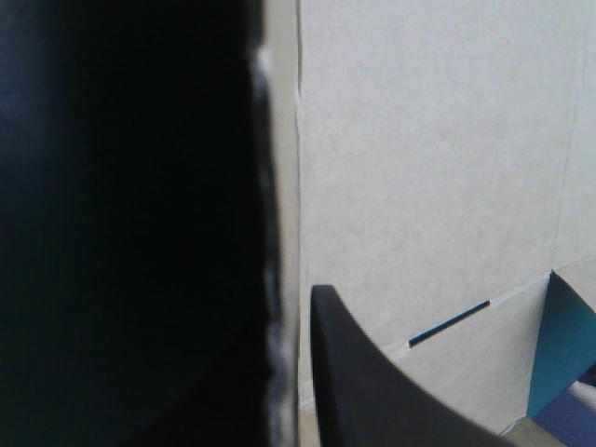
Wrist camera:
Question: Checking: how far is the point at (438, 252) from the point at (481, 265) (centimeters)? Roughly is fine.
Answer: Approximately 4 cm

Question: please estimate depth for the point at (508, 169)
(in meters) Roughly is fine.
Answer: Approximately 0.23 m

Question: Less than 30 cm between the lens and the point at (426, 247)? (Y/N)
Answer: Y

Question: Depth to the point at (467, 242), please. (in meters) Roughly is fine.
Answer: Approximately 0.22 m

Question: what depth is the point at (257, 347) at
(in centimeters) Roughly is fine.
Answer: Approximately 9 cm

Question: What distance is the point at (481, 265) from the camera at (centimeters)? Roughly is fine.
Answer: Approximately 23 cm

